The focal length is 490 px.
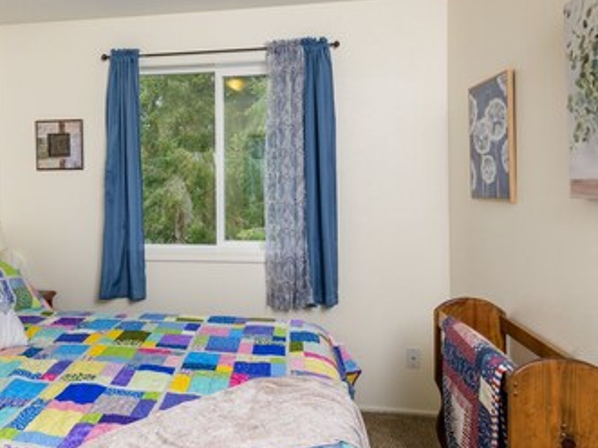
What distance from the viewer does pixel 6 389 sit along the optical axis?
1601mm

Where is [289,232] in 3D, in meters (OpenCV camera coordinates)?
(-0.09, 0.04, 3.14)

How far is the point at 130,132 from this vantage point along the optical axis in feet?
9.90

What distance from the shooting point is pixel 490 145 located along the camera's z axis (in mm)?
2591

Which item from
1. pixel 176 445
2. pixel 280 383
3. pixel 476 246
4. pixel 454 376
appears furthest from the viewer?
pixel 476 246

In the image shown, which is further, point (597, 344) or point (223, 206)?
point (223, 206)

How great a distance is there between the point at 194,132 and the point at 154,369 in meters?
1.83

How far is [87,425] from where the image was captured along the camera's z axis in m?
1.43

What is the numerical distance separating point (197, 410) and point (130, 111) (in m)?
2.12

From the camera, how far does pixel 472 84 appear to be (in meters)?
2.84

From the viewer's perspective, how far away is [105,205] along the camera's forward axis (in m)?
3.10

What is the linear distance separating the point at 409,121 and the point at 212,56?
131cm

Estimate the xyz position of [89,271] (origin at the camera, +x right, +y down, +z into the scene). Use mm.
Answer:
(-1467, 338, 3222)

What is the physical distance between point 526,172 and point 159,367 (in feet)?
5.65

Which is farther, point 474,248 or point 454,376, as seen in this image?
point 474,248

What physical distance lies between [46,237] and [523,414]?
2.87 m

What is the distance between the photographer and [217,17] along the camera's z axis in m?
3.09

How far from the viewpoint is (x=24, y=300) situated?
2.45 metres

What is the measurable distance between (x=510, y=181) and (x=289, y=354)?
48.8 inches

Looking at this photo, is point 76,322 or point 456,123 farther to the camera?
point 456,123

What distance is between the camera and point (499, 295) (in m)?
2.63

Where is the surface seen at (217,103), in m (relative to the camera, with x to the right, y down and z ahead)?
(-0.56, -0.82, 3.23)

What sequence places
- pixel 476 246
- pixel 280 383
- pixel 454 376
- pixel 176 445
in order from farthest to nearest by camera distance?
pixel 476 246
pixel 454 376
pixel 280 383
pixel 176 445
